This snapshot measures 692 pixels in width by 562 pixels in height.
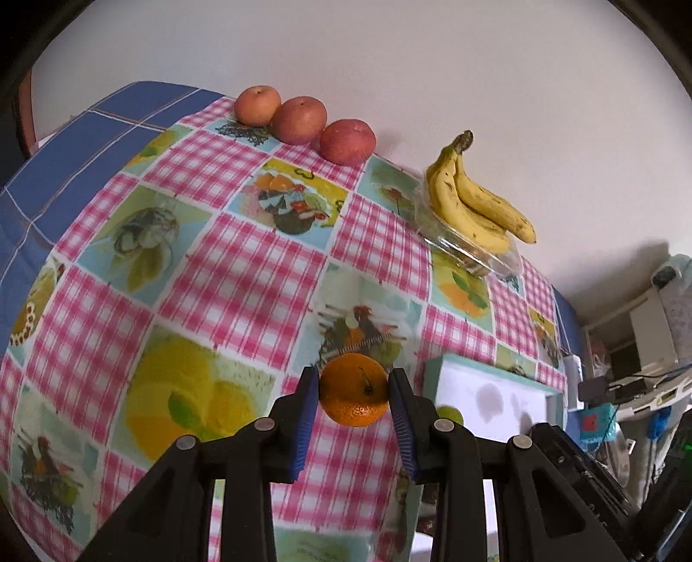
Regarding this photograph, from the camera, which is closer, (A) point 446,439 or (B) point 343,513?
(A) point 446,439

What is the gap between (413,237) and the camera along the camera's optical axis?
341 millimetres

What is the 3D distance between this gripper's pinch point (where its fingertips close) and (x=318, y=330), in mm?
108

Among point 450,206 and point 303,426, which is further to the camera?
point 450,206

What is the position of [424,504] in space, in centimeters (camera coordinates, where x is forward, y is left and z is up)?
(19.5, -7.1, -19.3)

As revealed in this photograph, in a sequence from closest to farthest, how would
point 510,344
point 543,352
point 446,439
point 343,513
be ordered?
point 446,439 < point 343,513 < point 510,344 < point 543,352

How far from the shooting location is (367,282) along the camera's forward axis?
0.893ft

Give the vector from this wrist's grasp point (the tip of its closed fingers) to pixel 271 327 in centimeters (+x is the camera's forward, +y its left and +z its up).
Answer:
(8.6, 6.6, 1.5)

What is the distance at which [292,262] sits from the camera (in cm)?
24.9

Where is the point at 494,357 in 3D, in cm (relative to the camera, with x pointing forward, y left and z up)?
(30.7, -18.9, -7.0)

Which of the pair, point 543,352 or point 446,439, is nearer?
point 446,439

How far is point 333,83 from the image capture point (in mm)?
306

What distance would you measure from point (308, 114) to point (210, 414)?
14.20 inches

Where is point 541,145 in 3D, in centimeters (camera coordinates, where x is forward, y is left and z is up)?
(29.1, -31.3, 25.9)

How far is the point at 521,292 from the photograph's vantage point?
420mm

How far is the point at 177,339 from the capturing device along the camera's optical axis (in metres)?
0.178

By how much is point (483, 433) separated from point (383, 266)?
0.230 m

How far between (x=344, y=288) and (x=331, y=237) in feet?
0.195

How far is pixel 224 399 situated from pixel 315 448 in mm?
82

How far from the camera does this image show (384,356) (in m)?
0.250

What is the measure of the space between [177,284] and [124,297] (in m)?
0.054

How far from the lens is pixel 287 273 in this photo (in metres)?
0.243

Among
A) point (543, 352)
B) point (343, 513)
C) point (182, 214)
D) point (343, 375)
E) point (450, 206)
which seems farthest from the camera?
point (543, 352)

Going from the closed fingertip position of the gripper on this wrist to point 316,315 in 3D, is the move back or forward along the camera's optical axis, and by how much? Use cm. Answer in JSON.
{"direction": "forward", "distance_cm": 10.8}

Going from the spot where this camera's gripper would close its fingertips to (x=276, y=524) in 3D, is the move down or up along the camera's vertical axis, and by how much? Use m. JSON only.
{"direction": "down", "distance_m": 0.137}

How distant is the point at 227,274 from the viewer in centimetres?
21.8

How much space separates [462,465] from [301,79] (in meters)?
0.484
